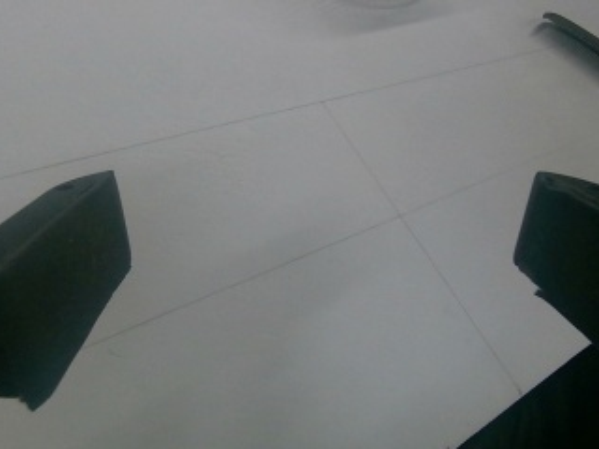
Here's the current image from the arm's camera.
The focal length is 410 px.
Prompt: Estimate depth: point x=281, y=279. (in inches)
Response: About 7.8 inches

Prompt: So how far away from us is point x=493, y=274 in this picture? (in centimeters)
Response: About 23.0 centimeters

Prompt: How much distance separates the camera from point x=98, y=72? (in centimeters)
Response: About 23.5 centimeters

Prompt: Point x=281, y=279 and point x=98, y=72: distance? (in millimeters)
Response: About 163 millimeters

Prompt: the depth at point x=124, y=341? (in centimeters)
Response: About 16.8 centimeters

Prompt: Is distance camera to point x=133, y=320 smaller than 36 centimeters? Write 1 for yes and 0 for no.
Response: 1

